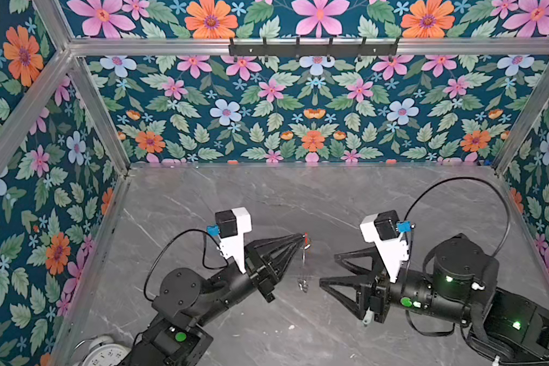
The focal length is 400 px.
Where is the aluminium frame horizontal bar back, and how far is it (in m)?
(78, 48), 0.945 m
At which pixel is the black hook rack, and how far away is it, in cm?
(332, 49), 94.0 cm
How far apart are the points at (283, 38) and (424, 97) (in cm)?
42.2
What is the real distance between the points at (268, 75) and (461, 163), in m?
0.687
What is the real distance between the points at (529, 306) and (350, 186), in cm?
74.0
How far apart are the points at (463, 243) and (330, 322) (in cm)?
50.3
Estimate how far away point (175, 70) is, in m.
1.011
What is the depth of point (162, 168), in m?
1.253
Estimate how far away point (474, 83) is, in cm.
105.3
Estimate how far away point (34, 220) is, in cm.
86.9
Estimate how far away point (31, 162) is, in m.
0.859
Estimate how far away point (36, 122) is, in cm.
87.8
